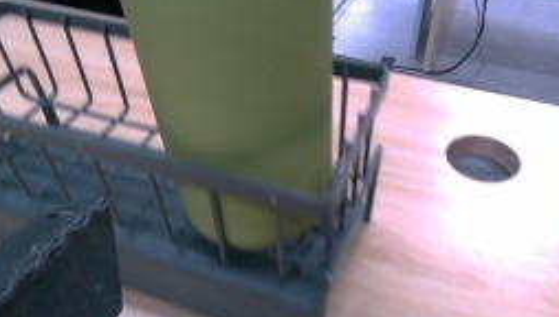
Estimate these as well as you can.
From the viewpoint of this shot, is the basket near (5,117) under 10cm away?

no

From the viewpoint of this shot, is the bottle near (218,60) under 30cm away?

yes

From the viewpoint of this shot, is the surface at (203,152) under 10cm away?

no

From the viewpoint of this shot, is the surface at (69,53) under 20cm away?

no

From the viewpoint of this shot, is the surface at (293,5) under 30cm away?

yes

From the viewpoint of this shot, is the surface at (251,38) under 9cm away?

no

